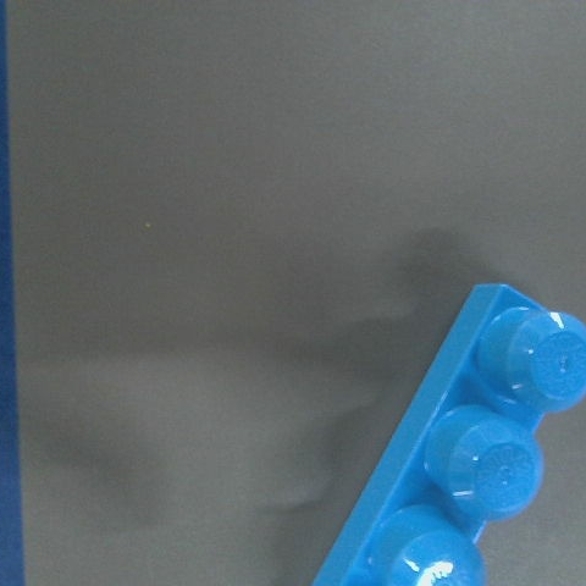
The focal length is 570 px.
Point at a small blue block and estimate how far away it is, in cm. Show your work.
Position in the image: (459, 469)
Opposite edges: (398, 426), (532, 499)
Size in pixels = sqrt((532 - 398)^2 + (499 - 426)^2) = 153 px
Physical size: about 4.3 cm
Depth = focal length * physical size / size in pixels = 570 * 4.3 / 153 = 16.0 cm
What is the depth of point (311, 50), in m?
0.174
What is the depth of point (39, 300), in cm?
16.1
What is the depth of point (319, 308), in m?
0.177
